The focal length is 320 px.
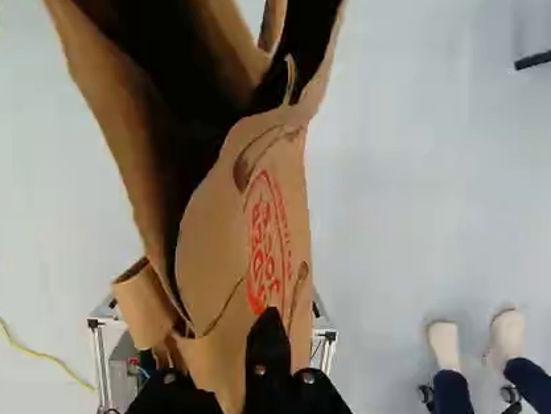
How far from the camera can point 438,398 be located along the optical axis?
114.3 cm

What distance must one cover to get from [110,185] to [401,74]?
108.2 cm

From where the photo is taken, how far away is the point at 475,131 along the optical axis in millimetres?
1226

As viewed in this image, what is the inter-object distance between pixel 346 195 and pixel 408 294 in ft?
1.66

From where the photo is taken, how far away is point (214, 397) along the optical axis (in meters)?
0.11

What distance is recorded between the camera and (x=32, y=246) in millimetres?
1116

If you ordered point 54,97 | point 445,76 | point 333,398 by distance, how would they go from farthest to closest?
point 445,76, point 54,97, point 333,398

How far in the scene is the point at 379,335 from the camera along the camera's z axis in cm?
135.8

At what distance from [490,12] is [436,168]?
1.655 ft

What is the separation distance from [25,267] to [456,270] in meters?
1.73

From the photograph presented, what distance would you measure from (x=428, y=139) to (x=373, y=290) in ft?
1.97

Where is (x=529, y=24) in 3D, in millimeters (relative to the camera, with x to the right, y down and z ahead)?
(820, -588, 1173)

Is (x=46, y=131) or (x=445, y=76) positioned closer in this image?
(x=46, y=131)

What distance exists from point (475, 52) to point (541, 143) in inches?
16.43

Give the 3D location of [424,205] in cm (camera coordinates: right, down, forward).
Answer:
(55.4, 0.2, 126.4)

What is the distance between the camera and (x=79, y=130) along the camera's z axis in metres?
1.07

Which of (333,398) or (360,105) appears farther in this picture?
(360,105)

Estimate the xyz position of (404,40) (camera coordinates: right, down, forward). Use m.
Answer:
(0.412, -0.533, 1.141)

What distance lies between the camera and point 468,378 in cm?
141.8

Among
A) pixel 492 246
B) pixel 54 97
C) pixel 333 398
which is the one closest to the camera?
pixel 333 398

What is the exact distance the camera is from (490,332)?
1384 millimetres

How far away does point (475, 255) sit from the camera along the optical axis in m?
1.33

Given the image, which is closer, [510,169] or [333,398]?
[333,398]
